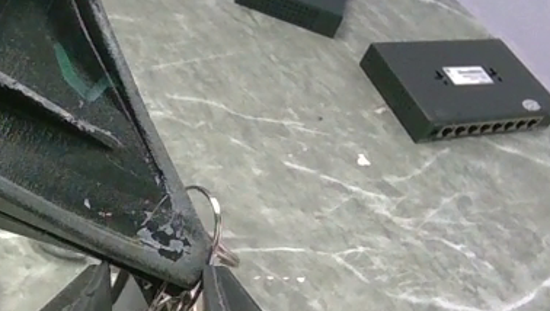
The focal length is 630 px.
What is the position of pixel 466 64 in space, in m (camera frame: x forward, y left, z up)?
(0.612, -0.170, 0.081)

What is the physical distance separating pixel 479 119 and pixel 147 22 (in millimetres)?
293

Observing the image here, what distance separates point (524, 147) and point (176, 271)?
0.517 m

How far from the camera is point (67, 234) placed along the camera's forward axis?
0.136 m

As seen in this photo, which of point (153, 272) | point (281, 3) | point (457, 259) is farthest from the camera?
point (281, 3)

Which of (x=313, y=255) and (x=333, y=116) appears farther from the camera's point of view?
(x=333, y=116)

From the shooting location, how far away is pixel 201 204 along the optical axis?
427mm

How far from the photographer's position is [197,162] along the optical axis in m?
0.451

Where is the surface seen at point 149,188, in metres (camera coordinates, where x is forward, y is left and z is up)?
(0.146, 0.030, -0.008)

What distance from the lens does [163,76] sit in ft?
1.650

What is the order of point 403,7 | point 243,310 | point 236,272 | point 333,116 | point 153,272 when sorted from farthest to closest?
point 403,7, point 333,116, point 236,272, point 153,272, point 243,310

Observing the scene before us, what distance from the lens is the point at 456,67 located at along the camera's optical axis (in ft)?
1.979

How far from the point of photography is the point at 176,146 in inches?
17.92

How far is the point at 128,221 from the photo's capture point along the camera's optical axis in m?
0.141

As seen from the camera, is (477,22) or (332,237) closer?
(332,237)

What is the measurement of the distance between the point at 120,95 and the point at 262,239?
285 mm

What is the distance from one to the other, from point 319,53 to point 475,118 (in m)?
0.145

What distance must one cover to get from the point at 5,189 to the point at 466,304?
38.2 centimetres

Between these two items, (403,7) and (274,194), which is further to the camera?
(403,7)

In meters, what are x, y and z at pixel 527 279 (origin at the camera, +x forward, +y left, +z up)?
(0.484, -0.181, -0.092)

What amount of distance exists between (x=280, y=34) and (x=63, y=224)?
1.580 feet

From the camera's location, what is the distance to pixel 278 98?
530mm

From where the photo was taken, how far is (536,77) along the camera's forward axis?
0.697 metres
